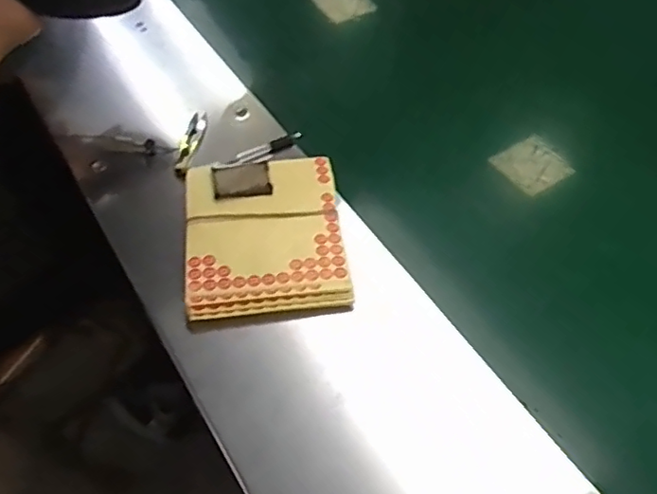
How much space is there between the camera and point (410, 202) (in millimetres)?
858

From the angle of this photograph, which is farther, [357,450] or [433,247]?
[433,247]

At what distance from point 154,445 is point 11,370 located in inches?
15.49

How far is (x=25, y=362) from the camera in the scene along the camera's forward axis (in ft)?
2.653

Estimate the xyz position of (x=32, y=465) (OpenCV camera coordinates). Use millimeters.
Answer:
(-526, 387, 1040)

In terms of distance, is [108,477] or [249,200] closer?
[249,200]

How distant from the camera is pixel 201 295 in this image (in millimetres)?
554

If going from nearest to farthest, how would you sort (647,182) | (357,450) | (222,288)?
1. (357,450)
2. (222,288)
3. (647,182)

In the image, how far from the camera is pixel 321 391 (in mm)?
518

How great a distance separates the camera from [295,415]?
0.497m

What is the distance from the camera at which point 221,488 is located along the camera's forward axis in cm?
119.5

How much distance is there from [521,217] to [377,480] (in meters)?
0.463

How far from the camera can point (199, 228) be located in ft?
1.985

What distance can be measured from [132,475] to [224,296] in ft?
2.436

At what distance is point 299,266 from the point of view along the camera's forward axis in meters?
0.577

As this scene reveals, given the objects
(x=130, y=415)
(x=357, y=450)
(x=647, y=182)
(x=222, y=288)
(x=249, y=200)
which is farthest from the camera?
(x=130, y=415)

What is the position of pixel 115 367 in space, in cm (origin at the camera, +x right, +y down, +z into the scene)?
(-39.5, 22.3, 108.8)

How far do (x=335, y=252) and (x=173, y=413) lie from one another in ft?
2.218

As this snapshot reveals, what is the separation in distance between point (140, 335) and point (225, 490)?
400 millimetres

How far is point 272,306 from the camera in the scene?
0.566m

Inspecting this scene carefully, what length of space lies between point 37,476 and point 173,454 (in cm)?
23.9

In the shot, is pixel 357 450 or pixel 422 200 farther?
pixel 422 200
